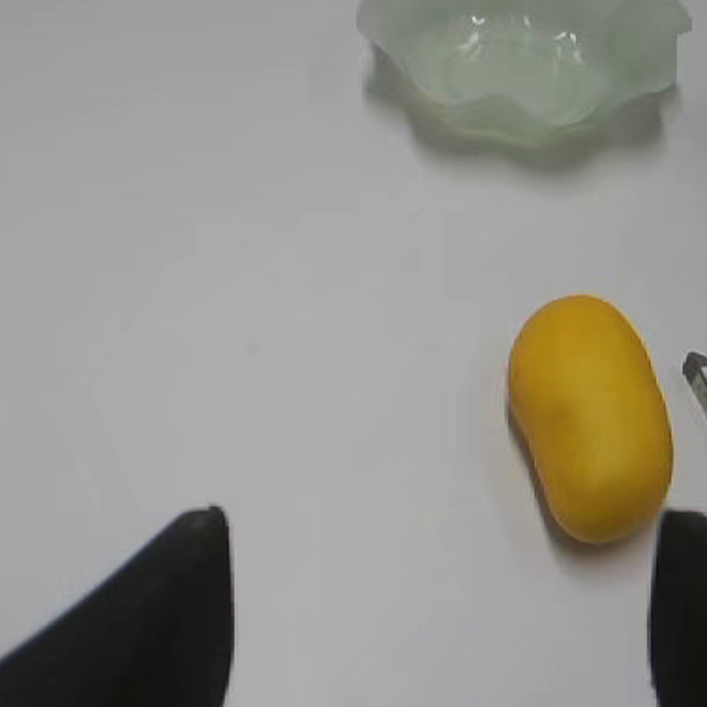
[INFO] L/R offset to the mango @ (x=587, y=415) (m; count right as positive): 0.065
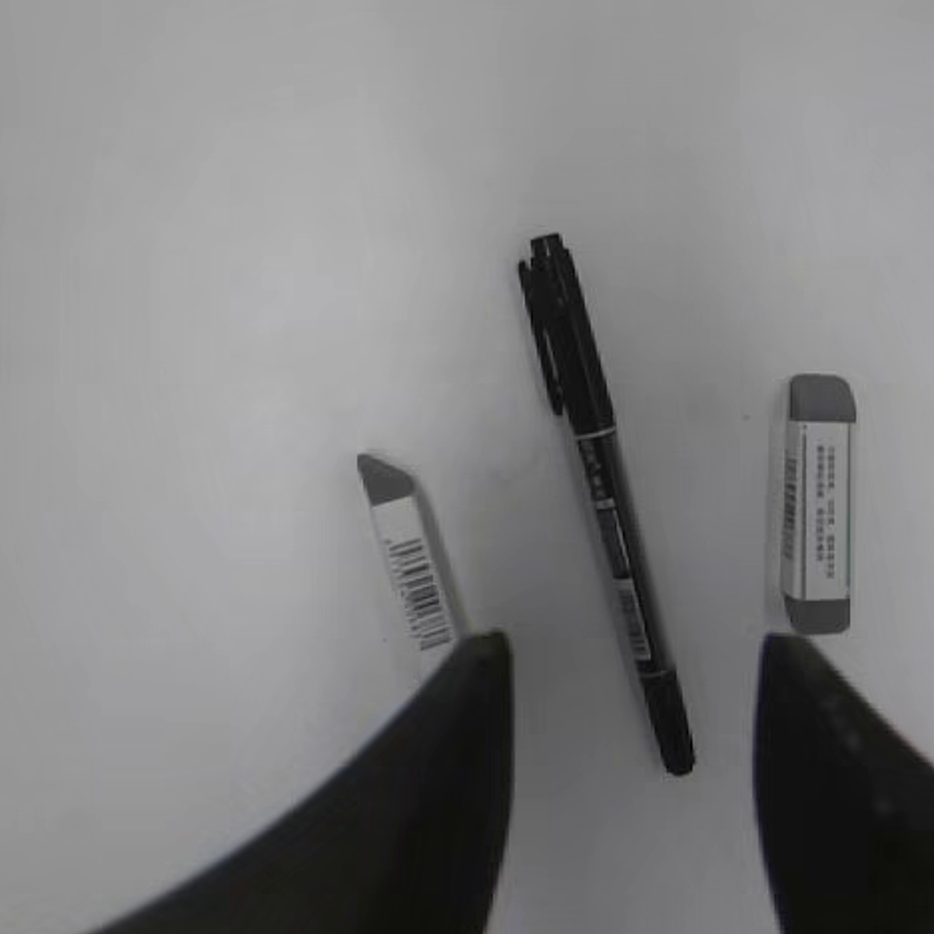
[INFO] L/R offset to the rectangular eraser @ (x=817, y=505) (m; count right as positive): 0.048
